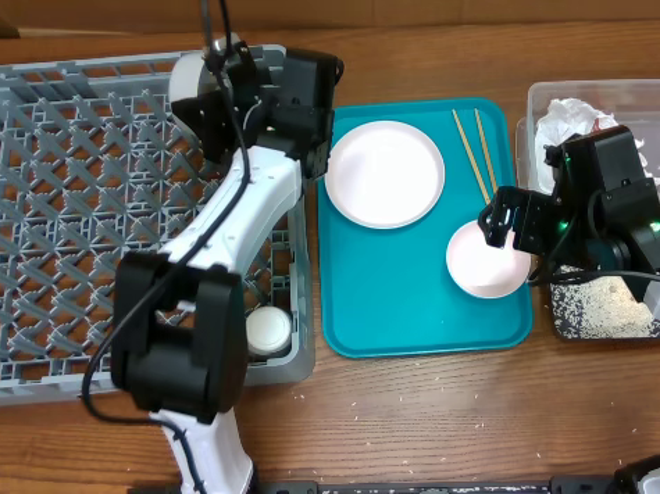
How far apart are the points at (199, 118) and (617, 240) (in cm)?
52.1
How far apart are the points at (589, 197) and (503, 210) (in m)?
0.114
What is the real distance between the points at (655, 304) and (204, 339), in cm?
35.3
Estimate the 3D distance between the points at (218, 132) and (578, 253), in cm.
41.2
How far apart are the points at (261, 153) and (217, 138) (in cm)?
13.0
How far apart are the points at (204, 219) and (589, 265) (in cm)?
41.2
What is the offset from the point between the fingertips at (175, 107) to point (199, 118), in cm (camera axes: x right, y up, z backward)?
2.9, -1.4, 0.1
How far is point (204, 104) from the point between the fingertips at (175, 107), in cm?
7.1
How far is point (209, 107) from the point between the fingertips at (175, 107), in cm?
7.8
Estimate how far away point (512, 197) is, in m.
0.682
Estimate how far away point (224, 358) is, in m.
0.481
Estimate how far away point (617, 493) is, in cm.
69.7
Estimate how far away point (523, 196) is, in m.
0.675
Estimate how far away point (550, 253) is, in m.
0.678
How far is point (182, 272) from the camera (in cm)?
48.8
